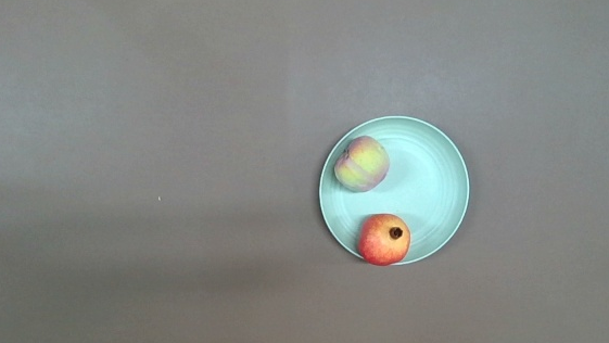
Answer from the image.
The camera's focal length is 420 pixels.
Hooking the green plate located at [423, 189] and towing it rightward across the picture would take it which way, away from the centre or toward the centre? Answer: Away from the centre.
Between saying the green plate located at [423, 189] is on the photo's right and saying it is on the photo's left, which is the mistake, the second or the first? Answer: The second.
